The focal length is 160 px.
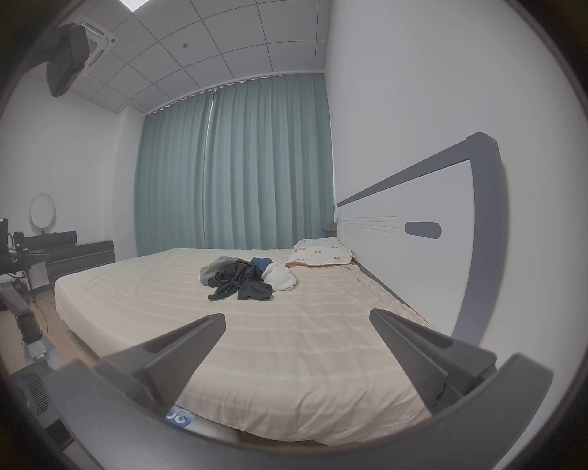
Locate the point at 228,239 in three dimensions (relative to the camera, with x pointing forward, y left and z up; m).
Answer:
(1.978, 0.838, -0.054)

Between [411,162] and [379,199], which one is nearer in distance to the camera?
[411,162]

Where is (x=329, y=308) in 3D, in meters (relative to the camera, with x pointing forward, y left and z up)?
(0.499, -0.123, -0.248)

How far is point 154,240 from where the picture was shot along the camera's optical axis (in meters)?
2.072

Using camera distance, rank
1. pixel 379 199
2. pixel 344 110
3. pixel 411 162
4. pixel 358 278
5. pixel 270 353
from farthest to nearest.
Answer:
pixel 344 110 → pixel 358 278 → pixel 379 199 → pixel 411 162 → pixel 270 353

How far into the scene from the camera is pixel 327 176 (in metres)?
1.858

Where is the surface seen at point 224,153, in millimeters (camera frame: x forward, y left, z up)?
(1876, 914, 1092)

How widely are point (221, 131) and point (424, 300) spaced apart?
8.522 feet

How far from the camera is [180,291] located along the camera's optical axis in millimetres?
607

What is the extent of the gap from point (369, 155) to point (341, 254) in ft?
1.976

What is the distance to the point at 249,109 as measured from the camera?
179.7cm

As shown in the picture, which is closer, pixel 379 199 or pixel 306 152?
pixel 379 199

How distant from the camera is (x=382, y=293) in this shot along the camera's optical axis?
53.6 centimetres

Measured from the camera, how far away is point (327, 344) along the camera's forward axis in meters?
0.332

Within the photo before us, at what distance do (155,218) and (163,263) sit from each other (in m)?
1.634

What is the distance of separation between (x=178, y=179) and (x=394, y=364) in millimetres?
2788

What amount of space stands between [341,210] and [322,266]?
2.043 feet

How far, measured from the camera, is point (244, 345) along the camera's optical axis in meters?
0.331

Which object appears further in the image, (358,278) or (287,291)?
(358,278)

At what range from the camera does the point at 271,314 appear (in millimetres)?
474

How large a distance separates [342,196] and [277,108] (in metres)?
1.556

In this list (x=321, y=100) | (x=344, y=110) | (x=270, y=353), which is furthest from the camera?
(x=321, y=100)

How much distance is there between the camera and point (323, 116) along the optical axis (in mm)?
1763
